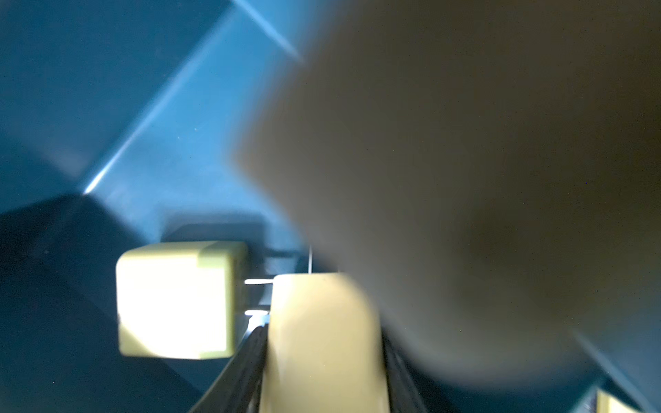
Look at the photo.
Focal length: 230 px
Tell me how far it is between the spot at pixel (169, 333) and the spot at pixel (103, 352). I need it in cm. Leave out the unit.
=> 4.7
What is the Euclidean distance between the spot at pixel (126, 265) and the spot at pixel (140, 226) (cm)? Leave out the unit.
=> 2.8
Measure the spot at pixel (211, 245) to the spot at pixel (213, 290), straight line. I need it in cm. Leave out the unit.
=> 2.0
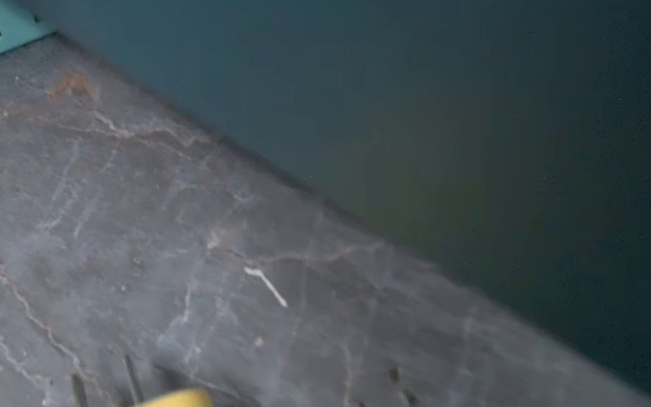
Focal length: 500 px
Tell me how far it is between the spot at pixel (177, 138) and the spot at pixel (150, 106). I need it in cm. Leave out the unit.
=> 1.6
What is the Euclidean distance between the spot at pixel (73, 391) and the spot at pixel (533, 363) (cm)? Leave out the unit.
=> 10.6
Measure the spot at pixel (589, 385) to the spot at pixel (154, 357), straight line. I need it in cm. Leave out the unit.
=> 9.5
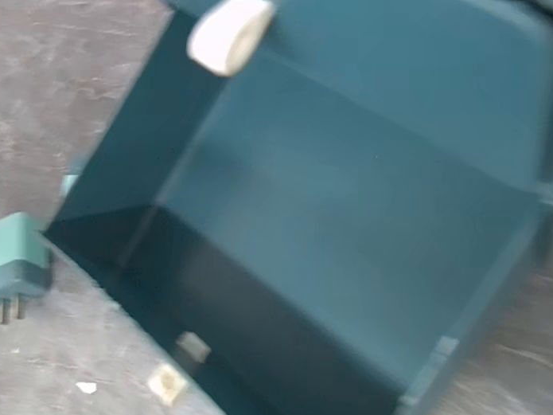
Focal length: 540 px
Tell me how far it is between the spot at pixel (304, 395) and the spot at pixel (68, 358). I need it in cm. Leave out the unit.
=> 14.9
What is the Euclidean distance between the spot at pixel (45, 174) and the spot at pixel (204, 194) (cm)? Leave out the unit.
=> 13.3
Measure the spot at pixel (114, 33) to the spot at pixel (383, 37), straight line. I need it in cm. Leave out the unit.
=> 28.1
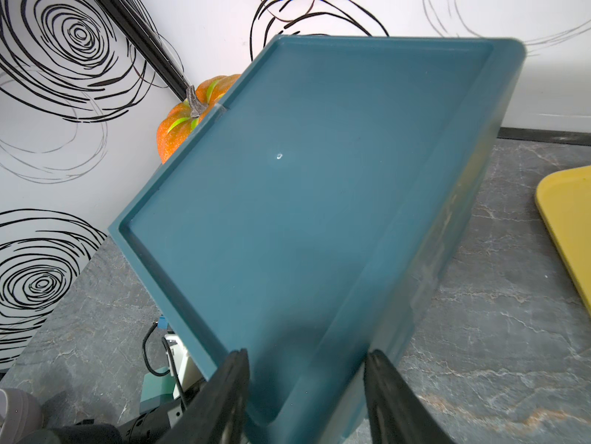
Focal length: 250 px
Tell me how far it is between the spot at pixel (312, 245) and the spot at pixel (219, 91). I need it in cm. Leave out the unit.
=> 39.8
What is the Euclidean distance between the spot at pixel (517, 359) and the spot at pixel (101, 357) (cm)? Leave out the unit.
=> 59.2
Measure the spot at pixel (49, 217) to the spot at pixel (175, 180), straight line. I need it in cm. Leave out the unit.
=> 59.6
